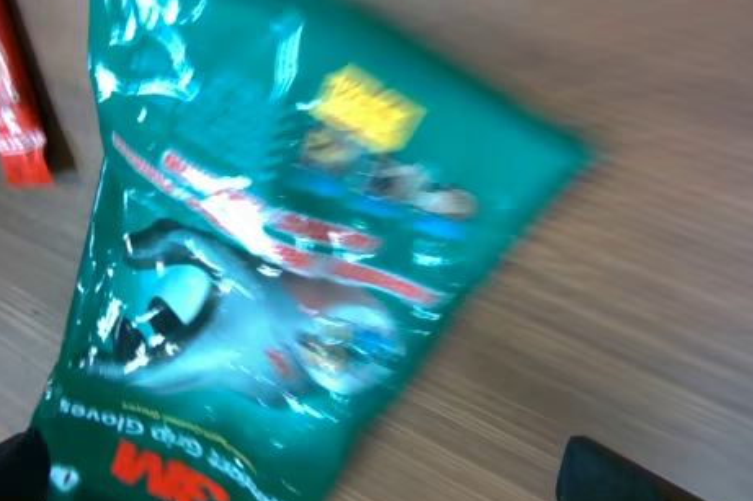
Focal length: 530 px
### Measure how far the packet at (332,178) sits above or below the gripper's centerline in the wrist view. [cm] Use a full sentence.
To bring the jaws onto the packet at (332,178) vertically in the wrist view, the gripper should travel 3.3 centimetres up.

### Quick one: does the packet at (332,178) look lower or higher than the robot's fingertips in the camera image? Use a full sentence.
In the camera image, the packet at (332,178) appears higher than the robot's fingertips.

